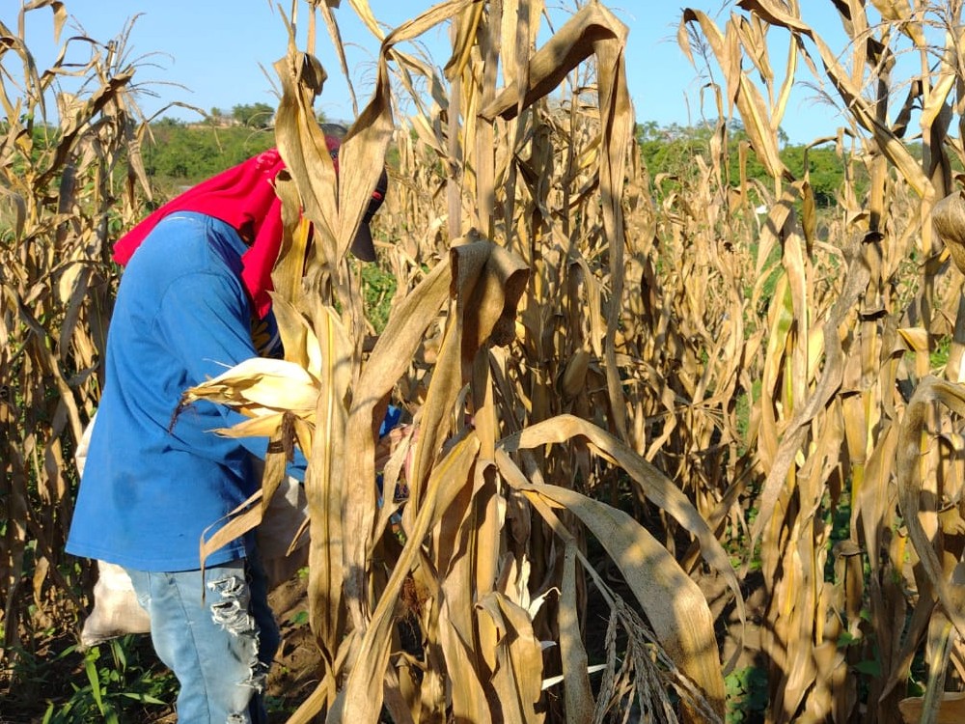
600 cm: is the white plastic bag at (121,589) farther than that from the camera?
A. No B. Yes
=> A.
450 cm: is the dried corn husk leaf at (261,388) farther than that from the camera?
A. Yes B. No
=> B.
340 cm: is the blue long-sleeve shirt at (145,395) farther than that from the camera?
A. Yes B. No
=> B.
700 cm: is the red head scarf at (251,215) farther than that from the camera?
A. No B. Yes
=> A.
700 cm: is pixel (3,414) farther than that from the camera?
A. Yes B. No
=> B.
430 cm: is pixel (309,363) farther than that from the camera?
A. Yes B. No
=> B.
